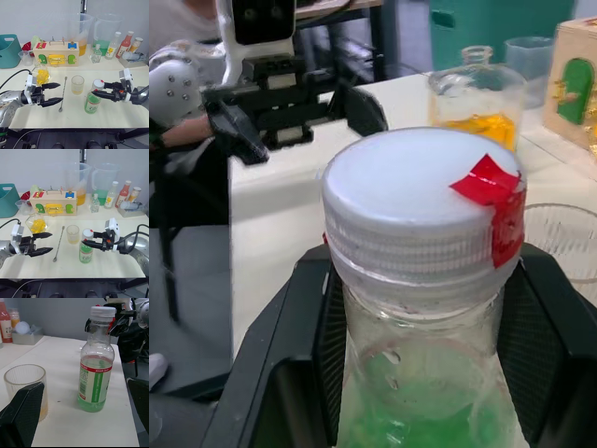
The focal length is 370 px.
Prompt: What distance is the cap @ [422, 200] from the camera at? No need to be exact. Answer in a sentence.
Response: The range from the camera to the cap @ [422, 200] is 0.06 meters.

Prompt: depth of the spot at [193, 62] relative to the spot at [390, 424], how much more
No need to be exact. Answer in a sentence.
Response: The distance from the camera to the spot at [193, 62] exceeds that to the spot at [390, 424] by 0.21 meters.

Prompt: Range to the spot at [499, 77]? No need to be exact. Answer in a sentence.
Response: From the look of it, the spot at [499, 77] is 0.35 meters from the camera.

